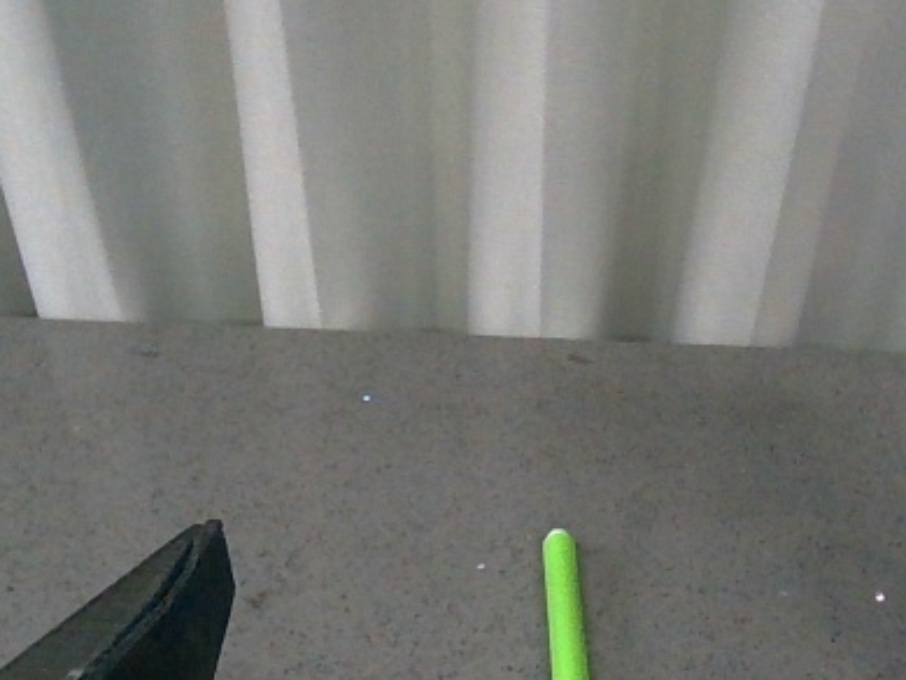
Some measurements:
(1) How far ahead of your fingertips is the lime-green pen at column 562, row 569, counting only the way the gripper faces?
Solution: 10.3 in
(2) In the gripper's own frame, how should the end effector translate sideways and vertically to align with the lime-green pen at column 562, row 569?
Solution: 0.6 in to the right, 9.4 in down
